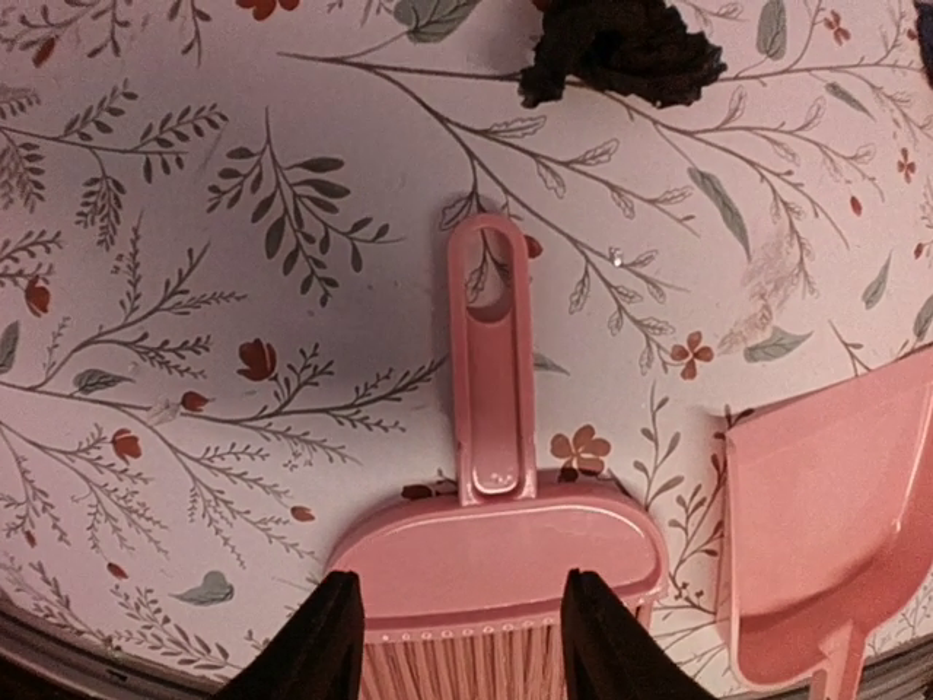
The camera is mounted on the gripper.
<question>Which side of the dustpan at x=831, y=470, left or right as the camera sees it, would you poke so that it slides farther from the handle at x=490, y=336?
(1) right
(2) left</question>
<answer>(2)</answer>
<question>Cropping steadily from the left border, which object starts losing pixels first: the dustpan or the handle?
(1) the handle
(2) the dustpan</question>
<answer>(1)</answer>
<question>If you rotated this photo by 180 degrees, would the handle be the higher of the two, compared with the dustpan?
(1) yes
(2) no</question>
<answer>(2)</answer>
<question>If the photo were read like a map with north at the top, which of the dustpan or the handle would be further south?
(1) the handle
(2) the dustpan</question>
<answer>(2)</answer>
